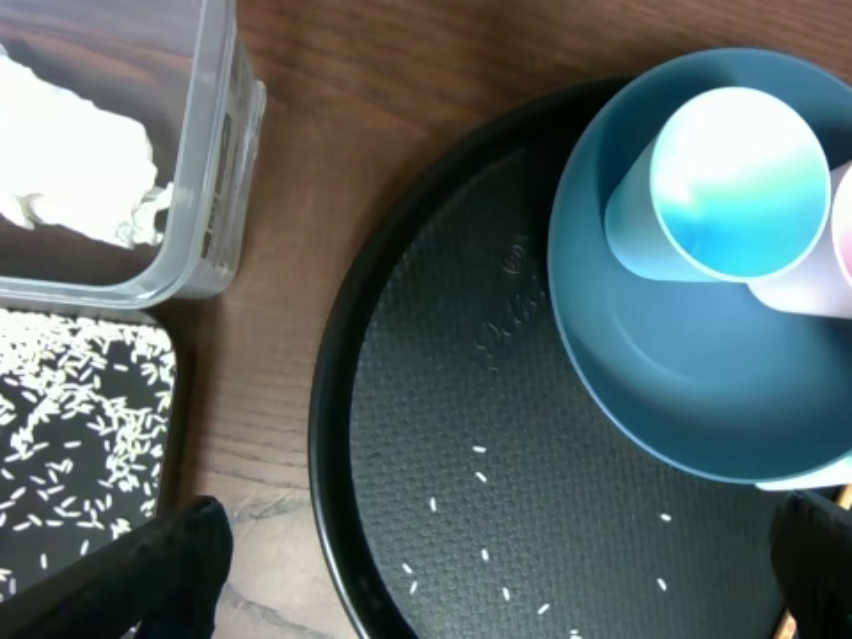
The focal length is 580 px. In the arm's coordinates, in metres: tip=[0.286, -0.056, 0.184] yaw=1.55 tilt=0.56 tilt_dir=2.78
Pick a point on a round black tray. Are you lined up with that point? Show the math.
Round black tray: pixel (446, 380)
Going straight down, the gripper lands at: (422, 414)
Gap right in the image ≈ 0.011 m
Gap up in the image ≈ 0.017 m
Image right, in the arm's axes = (cos(yaw), sin(yaw)) = (cos(1.55), sin(1.55)) = (0.021, 1.000)
Image up, in the arm's axes = (-sin(yaw), cos(yaw)) = (-1.000, 0.021)
Move = gap right × image right + gap up × image up = 0.011 × (0.021, 1.000) + 0.017 × (-1.000, 0.021) = (-0.017, 0.011) m
New position = tip + move = (0.286, -0.056) + (-0.017, 0.011) = (0.269, -0.045) m
Distance to move = √((-0.017)² + 0.011²) = 0.02025 m
Lined up (within 0.02 m)? 0.02025 ≥ 0.02, so no
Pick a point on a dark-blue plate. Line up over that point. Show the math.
Dark-blue plate: pixel (749, 391)
Going straight down, the gripper lands at: (422, 414)
Gap right in the image ≈ 0.169 m
Gap up in the image ≈ 0.012 m
Image right, in the arm's axes = (cos(yaw), sin(yaw)) = (cos(1.55), sin(1.55)) = (0.021, 1.000)
Image up, in the arm's axes = (-sin(yaw), cos(yaw)) = (-1.000, 0.021)
Move = gap right × image right + gap up × image up = 0.169 × (0.021, 1.000) + 0.012 × (-1.000, 0.021) = (-0.008, 0.169) m
New position = tip + move = (0.286, -0.056) + (-0.008, 0.169) = (0.278, 0.113) m
Distance to move = √((-0.008)² + 0.169²) = 0.169 m
Already lined up (within 0.02 m)? 0.169 ≥ 0.02, so no
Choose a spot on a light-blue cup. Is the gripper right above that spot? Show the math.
Light-blue cup: pixel (717, 210)
Going straight down, the gripper lands at: (422, 414)
Gap right in the image ≈ 0.132 m
Gap up in the image ≈ 0.098 m
Image right, in the arm's axes = (cos(yaw), sin(yaw)) = (cos(1.55), sin(1.55)) = (0.021, 1.000)
Image up, in the arm's axes = (-sin(yaw), cos(yaw)) = (-1.000, 0.021)
Move = gap right × image right + gap up × image up = 0.132 × (0.021, 1.000) + 0.098 × (-1.000, 0.021) = (-0.095, 0.134) m
New position = tip + move = (0.286, -0.056) + (-0.095, 0.134) = (0.191, 0.078) m
Distance to move = √((-0.095)² + 0.134²) = 0.164 m
Lined up (within 0.02 m)? 0.164 ≥ 0.02, so no
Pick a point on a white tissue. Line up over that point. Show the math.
White tissue: pixel (70, 169)
Going straight down, the gripper lands at: (422, 414)
Gap right in the image ≈ -0.147 m
Gap up in the image ≈ 0.104 m
Image right, in the arm's axes = (cos(yaw), sin(yaw)) = (cos(1.55), sin(1.55)) = (0.021, 1.000)
Image up, in the arm's axes = (-sin(yaw), cos(yaw)) = (-1.000, 0.021)
Move = gap right × image right + gap up × image up = -0.147 × (0.021, 1.000) + 0.104 × (-1.000, 0.021) = (-0.107, -0.145) m
New position = tip + move = (0.286, -0.056) + (-0.107, -0.145) = (0.179, -0.201) m
Distance to move = √((-0.107)² + (-0.145)²) = 0.180 m
Already lined up (within 0.02 m)? 0.180 ≥ 0.02, so no
